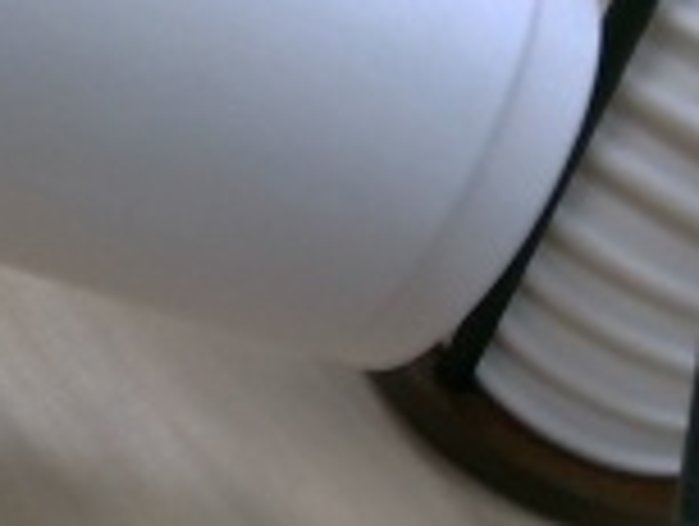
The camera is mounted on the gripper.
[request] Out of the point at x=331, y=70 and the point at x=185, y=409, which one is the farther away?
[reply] the point at x=185, y=409
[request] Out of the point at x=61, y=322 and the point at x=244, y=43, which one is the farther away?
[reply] the point at x=61, y=322
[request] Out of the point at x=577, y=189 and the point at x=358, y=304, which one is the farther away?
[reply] the point at x=577, y=189
